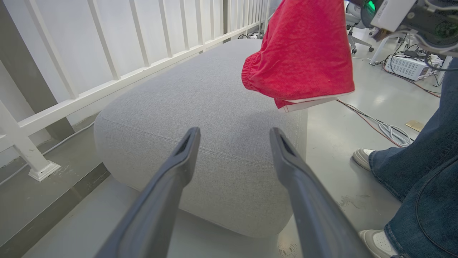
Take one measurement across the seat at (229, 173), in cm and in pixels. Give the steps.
True size: about 56.0 cm
Edge pixels: (162, 73), (270, 235)
Size in the image = sqrt((270 - 162)^2 + (235 - 73)^2) = 195 px
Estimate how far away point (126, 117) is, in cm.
41.5
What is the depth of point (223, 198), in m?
0.355
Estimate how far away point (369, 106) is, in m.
1.196
